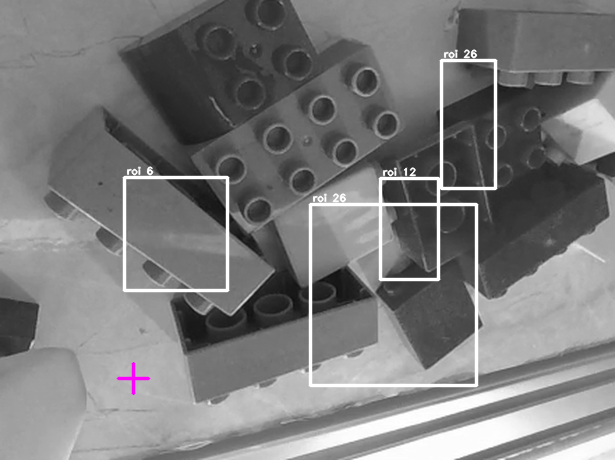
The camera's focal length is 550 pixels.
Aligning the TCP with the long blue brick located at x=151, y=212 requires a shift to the left.
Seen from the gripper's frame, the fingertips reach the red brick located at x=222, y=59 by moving 0.035 meters left, 0.035 meters up and 0.077 meters forward.
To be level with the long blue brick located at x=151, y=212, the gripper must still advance 0.054 meters.
